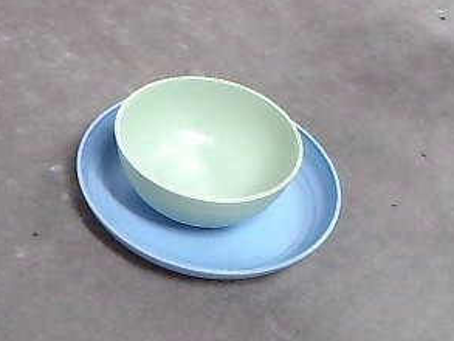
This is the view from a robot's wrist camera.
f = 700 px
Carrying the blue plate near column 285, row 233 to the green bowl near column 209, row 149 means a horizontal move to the left in the frame.
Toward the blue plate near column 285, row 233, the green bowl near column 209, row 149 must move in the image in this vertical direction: down.
